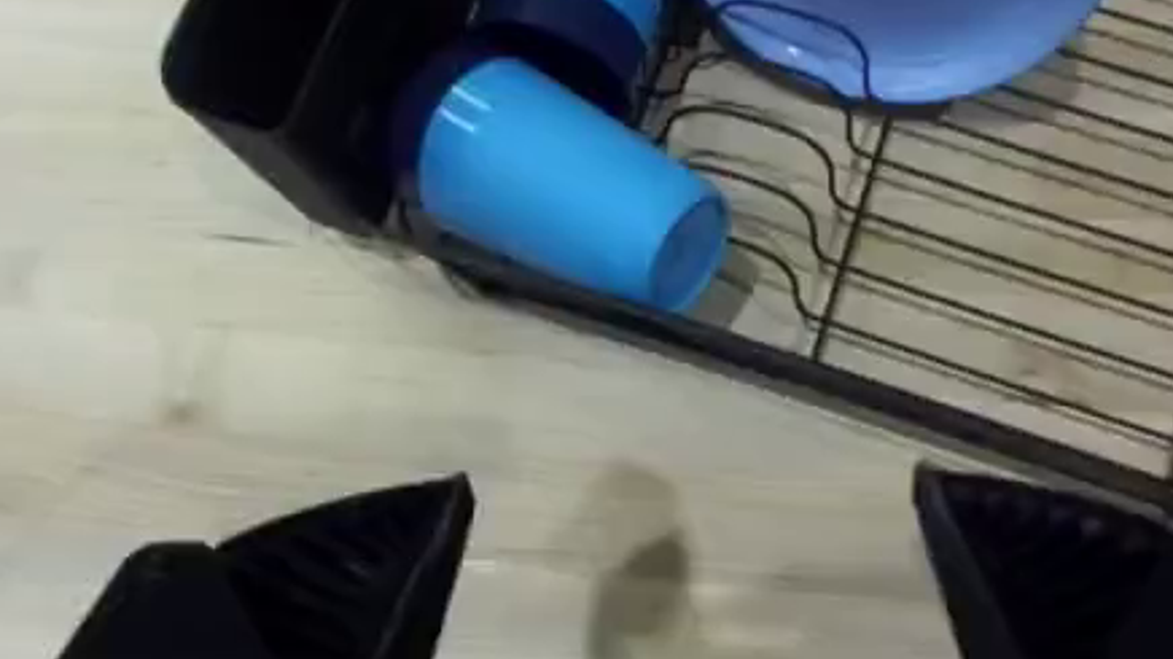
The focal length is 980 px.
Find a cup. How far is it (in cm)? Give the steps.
Location: (534, 176)
Endpoints: (407, 97), (707, 283)
Size in pixels = √((707 - 407)² + (283 - 97)²) = 353 px
Actual size ≈ 13.2 cm
Distance from the camera = focal length · actual size / size in pixels = 980 · 13.2 / 353 = 36.6 cm
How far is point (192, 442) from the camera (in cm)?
44.1
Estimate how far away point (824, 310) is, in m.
0.448
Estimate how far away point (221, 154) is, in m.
0.472
